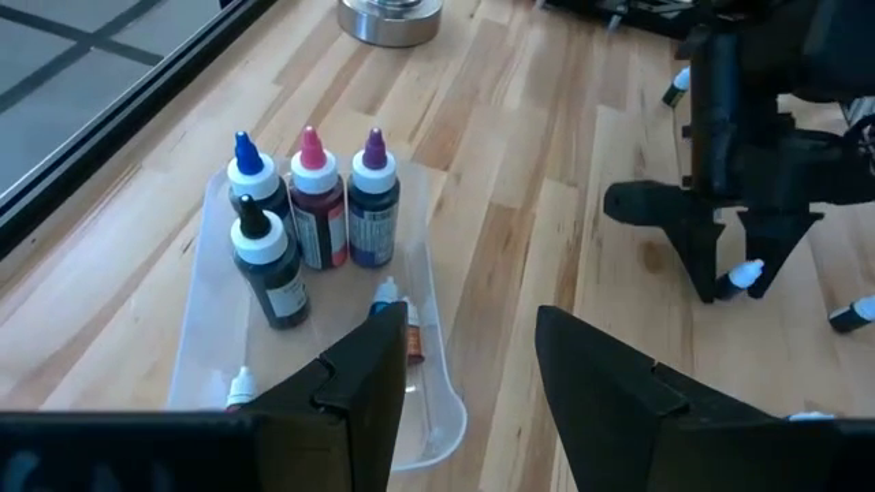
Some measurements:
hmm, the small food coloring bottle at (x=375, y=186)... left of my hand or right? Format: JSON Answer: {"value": "left"}
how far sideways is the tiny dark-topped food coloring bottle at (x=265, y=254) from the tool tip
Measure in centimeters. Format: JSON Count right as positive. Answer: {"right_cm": -10.6}
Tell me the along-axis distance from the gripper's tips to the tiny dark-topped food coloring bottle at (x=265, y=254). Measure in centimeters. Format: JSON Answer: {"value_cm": 13.0}
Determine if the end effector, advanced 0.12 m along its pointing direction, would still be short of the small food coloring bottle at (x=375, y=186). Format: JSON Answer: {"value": true}
